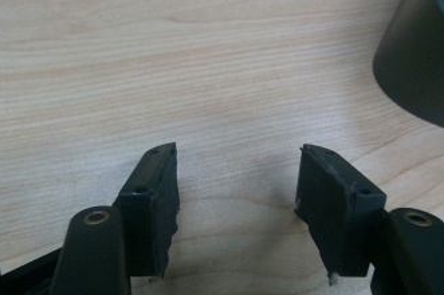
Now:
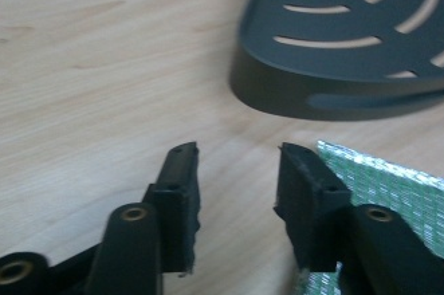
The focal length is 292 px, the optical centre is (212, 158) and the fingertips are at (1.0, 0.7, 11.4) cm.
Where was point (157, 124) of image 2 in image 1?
[267, 107]
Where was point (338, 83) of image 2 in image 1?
out of view
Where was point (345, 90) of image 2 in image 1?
out of view
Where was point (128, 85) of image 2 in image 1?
[234, 51]
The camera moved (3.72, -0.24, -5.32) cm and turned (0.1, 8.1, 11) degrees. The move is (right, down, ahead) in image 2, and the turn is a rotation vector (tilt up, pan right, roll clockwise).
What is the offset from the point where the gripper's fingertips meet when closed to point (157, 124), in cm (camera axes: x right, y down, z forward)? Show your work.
Same point in image 1: (267, 107)
Lens distortion: small
Without the rotation = (267, 107) rotated by (-0.1, -8.1, -11) degrees = (215, 103)
Parallax in x = 215 - 157 = 58 px
Pixels from centre = 215 - 212 = 3 px
Depth = (focal length * move right - pixels from centre * move ahead) / parallax = (292 * 3.72 - 3 * (-5.32)) / 58 = (1086.24 - (-15.96)) / 58 = 1102.2 / 58 = 19.0 cm
Right of the camera = (x - centre x) * depth / focal length = (157 - 212) * 19.0 / 292 = -3.6 cm
Down from the camera = (y - centre y) * depth / focal length = (124 - 158) * 19.0 / 292 = -2.2 cm
From the fingertips = (right, down, depth) - fingertips = (-3.6, -2.2, 19.0) - (1.0, 0.7, 11.4) = (-4.6, -2.9, 7.6) cm
Between the fingers? no
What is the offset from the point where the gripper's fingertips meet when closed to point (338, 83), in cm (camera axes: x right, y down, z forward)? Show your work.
Same point in image 1: out of view, so can't triangulate
Estimated depth ≈ 16.9 cm
Right of the camera = (x - centre x) * depth / focal length = (338 - 212) * 16.9 / 292 = 7.3 cm
Down from the camera = (y - centre y) * depth / focal length = (83 - 158) * 16.9 / 292 = -4.3 cm
From the fingertips = (right, down, depth) - fingertips = (7.3, -4.3, 16.9) - (1.0, 0.7, 11.4) = (6.3, -5.0, 5.5) cm
Between the fingers? no
